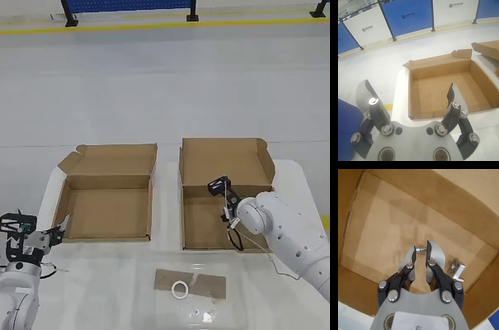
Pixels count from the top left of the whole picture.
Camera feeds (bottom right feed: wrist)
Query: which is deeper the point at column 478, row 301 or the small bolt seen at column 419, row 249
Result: The point at column 478, row 301
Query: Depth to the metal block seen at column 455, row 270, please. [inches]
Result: 5.6 in
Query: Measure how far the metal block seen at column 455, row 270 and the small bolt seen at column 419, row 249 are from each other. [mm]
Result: 83 mm
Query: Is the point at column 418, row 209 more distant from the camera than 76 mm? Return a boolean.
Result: True
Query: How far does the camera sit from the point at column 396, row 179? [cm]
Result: 9.5 cm
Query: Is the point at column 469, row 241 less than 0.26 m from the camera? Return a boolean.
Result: True
